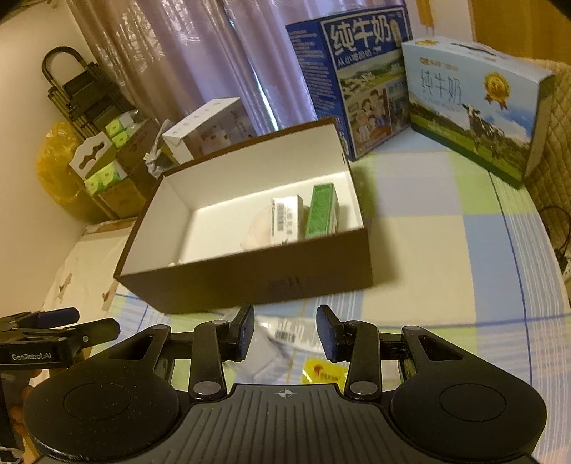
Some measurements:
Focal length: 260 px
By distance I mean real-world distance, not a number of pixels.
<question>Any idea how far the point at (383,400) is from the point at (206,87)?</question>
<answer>It comes to 170.6 centimeters.</answer>
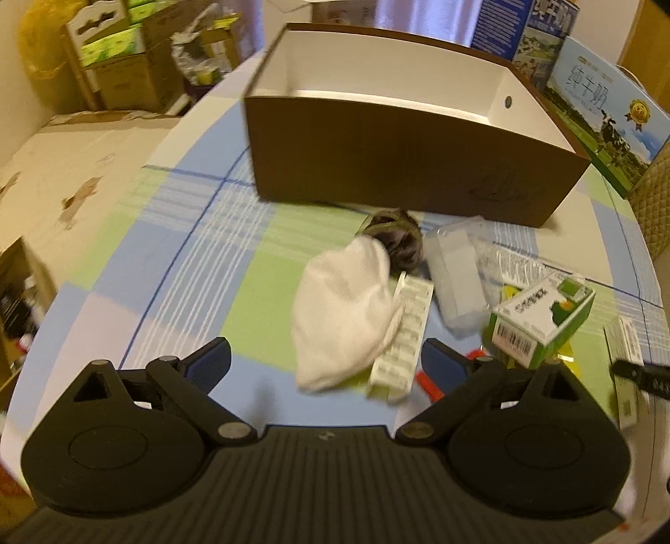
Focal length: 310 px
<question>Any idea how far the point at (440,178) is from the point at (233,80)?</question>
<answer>It comes to 39.7 centimeters.</answer>
